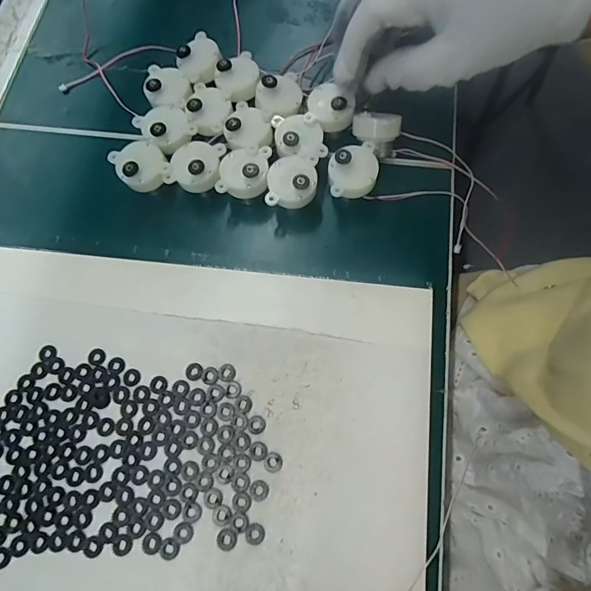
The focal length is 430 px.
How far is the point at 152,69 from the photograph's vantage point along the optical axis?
0.305 meters

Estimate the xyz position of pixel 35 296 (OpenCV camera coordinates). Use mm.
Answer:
(-171, 1, 285)

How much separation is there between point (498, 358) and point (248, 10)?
0.348 meters

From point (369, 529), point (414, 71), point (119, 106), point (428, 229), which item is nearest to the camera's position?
point (369, 529)

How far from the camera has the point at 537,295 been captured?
0.373 m

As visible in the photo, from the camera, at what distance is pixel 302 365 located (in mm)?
261

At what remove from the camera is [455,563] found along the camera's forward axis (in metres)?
0.341

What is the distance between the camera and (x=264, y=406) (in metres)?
0.255

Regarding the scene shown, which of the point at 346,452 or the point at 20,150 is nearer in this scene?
the point at 346,452

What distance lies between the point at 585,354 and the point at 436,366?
78 millimetres

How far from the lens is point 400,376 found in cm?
25.6

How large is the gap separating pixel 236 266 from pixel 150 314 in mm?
63

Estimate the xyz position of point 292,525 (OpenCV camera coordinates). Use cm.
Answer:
(-0.2, 12.5, 23.5)

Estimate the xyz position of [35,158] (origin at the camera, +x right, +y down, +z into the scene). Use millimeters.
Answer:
(-193, -102, 320)

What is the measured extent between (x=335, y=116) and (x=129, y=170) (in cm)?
13.9

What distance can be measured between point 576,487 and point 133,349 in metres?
0.280

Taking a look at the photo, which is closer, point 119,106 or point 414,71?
point 414,71

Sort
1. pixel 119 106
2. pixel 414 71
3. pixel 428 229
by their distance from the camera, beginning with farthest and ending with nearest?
1. pixel 119 106
2. pixel 428 229
3. pixel 414 71

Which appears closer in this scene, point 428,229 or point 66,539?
point 66,539

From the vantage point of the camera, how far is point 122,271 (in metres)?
0.287

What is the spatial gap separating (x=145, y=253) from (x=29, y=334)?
8.8 centimetres

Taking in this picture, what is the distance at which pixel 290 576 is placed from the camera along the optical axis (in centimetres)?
22.7

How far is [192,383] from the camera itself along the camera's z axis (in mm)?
261
